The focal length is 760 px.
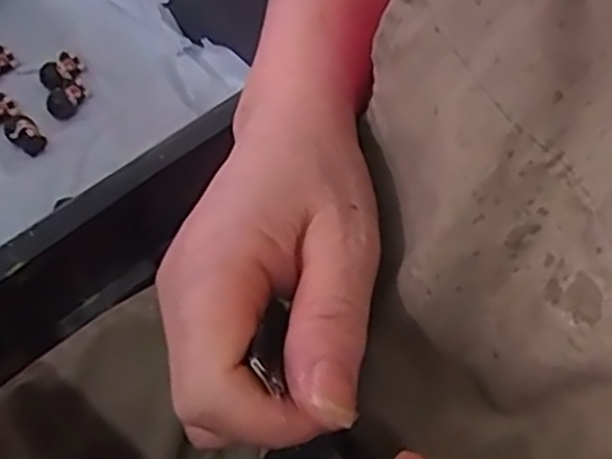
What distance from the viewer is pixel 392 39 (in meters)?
0.223

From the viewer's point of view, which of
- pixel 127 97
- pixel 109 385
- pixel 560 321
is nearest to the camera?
pixel 560 321

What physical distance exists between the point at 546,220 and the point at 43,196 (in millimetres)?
493

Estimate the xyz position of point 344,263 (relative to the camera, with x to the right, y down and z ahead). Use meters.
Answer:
(0.011, 0.010, 0.216)

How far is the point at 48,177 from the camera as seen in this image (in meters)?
0.623

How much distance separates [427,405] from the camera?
24.8 centimetres

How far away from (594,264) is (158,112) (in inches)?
21.20

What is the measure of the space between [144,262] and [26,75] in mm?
230

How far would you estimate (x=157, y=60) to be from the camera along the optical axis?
69.2 centimetres

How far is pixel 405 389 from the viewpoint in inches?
9.84

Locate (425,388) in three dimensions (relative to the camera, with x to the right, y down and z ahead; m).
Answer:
(0.039, 0.052, 0.248)

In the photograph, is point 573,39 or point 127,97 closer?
point 573,39

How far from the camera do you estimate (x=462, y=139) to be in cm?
19.8

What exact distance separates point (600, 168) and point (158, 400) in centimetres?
26.8

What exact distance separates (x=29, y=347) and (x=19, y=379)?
0.481ft

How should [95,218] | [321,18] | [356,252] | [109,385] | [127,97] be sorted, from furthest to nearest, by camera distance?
[127,97], [95,218], [109,385], [321,18], [356,252]

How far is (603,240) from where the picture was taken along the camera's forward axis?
7.19 inches

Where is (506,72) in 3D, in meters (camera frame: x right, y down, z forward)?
(0.050, -0.039, 0.184)

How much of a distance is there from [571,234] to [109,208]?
339 mm

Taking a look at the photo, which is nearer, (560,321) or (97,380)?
(560,321)

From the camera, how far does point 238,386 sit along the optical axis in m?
0.194

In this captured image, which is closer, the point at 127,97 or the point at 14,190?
the point at 14,190

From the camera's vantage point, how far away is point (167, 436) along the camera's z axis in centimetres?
37.7
